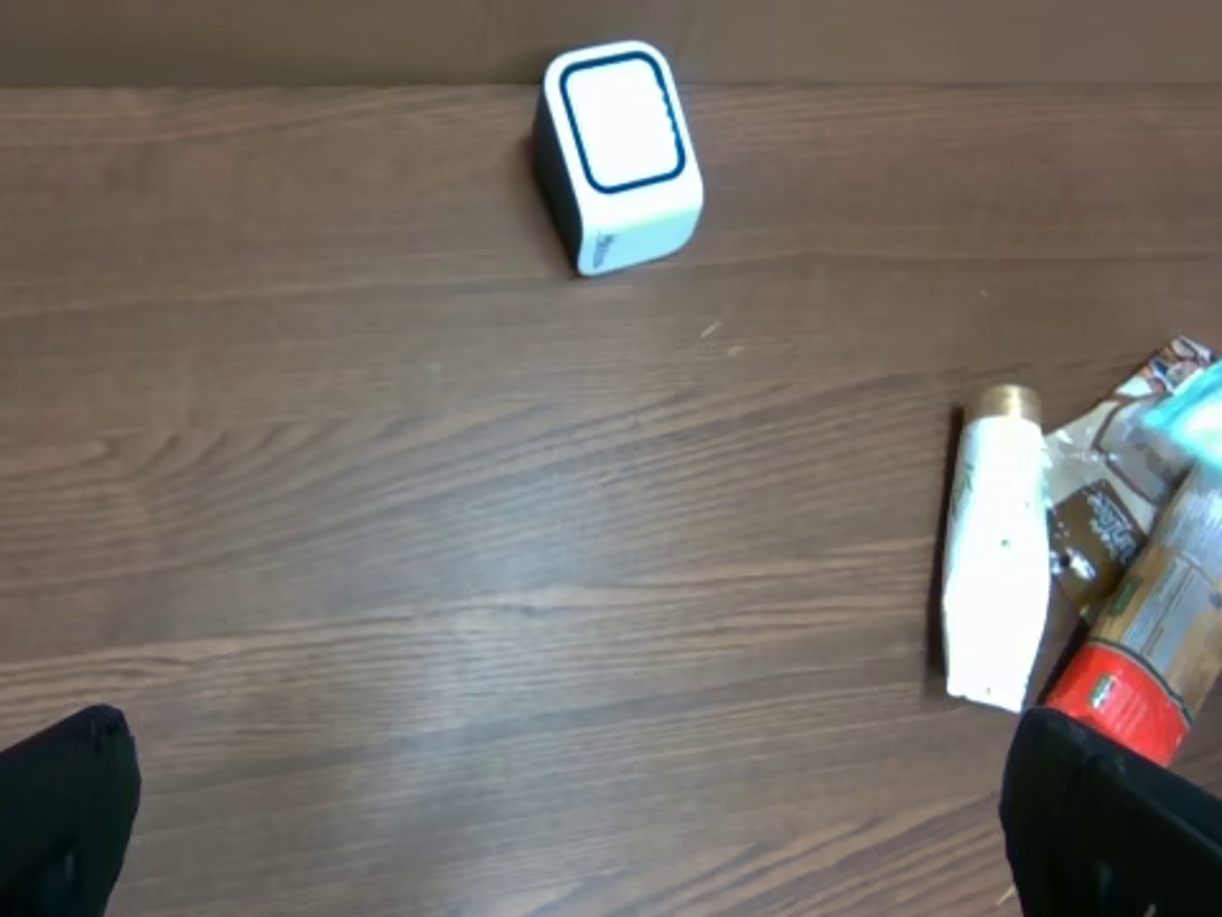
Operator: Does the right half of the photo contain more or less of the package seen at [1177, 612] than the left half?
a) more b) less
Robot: a
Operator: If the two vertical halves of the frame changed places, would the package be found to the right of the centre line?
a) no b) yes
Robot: a
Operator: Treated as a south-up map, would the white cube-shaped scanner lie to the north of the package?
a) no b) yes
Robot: a
